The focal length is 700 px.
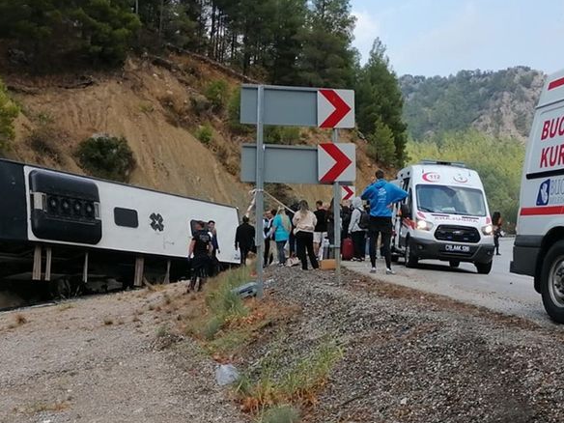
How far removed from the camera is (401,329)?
6.57 metres

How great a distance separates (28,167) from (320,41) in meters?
38.3

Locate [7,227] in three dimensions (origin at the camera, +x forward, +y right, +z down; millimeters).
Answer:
(17288, -6601, 384)

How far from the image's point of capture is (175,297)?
15761 millimetres

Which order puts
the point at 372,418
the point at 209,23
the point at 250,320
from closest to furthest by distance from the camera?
the point at 372,418 < the point at 250,320 < the point at 209,23

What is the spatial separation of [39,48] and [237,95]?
13613 mm

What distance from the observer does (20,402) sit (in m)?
7.39

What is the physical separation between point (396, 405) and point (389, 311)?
2593 mm

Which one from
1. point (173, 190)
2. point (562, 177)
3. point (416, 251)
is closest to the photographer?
point (562, 177)

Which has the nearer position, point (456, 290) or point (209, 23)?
point (456, 290)

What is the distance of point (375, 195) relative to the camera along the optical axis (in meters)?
13.1

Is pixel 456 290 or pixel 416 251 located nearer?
pixel 456 290

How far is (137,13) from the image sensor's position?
4677 cm

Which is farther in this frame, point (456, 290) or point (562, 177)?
point (456, 290)

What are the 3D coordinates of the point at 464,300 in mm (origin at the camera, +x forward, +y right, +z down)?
(9320, 2453, 1204)

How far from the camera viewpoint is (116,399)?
710 cm

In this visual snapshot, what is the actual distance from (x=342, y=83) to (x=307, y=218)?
1614 inches

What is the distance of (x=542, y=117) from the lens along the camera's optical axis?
8.02m

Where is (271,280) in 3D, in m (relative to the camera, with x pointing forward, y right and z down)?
(12.07, -0.17, 1.19)

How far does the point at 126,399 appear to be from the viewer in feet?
23.2

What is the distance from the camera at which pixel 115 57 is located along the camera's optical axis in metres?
41.5

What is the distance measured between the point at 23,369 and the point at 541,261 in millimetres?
6621

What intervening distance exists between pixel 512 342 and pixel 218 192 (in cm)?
3711
